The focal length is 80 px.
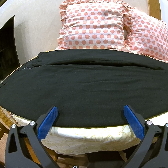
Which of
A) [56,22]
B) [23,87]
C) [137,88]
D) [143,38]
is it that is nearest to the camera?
[137,88]

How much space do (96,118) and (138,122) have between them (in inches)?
2.20

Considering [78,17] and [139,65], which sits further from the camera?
[78,17]

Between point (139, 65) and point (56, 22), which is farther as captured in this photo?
point (56, 22)

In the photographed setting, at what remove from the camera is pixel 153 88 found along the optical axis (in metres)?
0.136

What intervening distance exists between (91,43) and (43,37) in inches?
19.02

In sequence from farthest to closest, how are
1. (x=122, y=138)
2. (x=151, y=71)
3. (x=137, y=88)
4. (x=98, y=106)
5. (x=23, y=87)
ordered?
(x=151, y=71) > (x=23, y=87) > (x=137, y=88) > (x=98, y=106) > (x=122, y=138)

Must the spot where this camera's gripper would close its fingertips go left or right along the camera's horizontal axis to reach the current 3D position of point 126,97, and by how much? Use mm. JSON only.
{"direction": "right", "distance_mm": 62}

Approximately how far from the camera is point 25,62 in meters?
0.726

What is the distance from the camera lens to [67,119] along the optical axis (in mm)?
102

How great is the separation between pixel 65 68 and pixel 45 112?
0.152 metres

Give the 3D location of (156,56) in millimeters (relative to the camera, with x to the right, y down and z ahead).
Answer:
(510, -202, 364)

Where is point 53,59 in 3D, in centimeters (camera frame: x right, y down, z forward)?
(-12.2, -9.6, 28.9)

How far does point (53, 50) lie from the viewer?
56.0cm

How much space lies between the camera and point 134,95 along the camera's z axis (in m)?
0.126

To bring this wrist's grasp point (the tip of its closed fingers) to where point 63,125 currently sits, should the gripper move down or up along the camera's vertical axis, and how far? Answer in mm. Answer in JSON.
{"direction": "down", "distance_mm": 21}

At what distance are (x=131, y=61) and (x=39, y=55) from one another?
18.70 inches

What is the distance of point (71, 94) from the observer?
0.141 m

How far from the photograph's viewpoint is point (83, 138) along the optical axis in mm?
84

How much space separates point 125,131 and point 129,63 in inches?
8.82

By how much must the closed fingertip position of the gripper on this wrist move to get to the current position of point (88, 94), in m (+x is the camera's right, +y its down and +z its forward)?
(-0.003, -0.017, 0.009)

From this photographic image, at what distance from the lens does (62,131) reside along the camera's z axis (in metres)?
0.091

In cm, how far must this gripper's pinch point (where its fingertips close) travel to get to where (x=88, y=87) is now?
3.9

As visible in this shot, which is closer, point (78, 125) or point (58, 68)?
point (78, 125)

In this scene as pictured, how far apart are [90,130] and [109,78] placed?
127 millimetres

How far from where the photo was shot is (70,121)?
0.100 m

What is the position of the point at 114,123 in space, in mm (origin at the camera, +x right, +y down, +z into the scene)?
(39, 53, 91)
